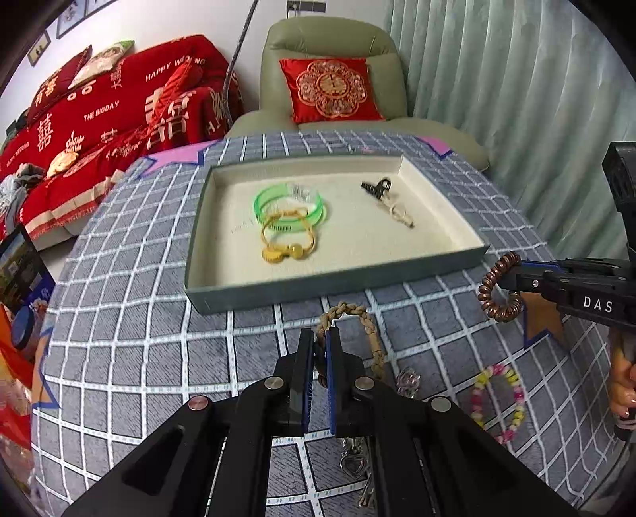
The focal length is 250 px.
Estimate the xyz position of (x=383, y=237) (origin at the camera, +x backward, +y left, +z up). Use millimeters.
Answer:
(-253, -66, 37)

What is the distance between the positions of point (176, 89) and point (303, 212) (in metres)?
0.965

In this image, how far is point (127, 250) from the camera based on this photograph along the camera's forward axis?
0.226 m

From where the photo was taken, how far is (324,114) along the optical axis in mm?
852

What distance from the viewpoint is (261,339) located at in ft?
0.572

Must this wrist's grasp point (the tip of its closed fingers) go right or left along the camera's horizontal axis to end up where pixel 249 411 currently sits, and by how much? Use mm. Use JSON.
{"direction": "left", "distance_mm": 21}

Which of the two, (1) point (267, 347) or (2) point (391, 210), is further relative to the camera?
(2) point (391, 210)

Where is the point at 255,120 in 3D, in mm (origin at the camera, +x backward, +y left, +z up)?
(-680, 215, 501)

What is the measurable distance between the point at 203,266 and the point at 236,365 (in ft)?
0.312

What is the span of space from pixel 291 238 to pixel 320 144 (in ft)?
0.907

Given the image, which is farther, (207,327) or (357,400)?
(207,327)

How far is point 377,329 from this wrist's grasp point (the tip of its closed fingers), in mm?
72

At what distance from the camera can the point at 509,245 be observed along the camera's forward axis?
0.274 metres

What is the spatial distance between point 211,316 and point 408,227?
22.7 cm

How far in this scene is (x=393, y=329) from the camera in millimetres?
187

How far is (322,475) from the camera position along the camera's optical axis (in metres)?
0.116

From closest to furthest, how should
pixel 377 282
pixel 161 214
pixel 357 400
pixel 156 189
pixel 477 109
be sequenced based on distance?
pixel 357 400 < pixel 377 282 < pixel 161 214 < pixel 156 189 < pixel 477 109

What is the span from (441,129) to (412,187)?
76.0 centimetres

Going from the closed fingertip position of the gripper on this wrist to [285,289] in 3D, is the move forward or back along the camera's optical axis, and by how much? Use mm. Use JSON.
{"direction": "forward", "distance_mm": 50}

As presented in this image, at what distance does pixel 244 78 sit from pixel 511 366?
1.717 meters

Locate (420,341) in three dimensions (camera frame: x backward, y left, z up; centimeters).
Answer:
(-18.1, -8.0, -5.6)

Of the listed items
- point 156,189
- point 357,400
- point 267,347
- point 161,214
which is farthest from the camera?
point 156,189

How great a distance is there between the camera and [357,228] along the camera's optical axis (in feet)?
0.852

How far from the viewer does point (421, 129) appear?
83.9cm

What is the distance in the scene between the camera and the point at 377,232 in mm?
258

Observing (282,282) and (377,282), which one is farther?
(377,282)

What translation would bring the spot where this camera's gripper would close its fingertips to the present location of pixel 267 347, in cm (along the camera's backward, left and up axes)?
(-4.1, 3.9, -2.1)
